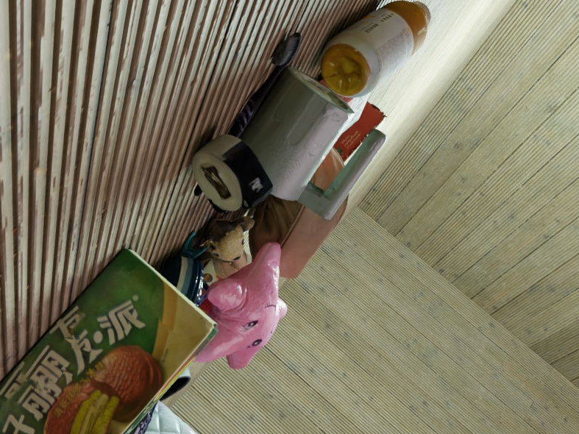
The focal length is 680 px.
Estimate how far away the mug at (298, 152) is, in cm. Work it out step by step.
Edge pixels: (255, 112), (357, 180)
True span ~ 12.1 cm
Span in the image = sqrt((357 - 255)**2 + (180 - 112)**2) = 123 px
Depth = focal length * true span / span in the image = 680 * 12.1 / 123 = 66.9 cm
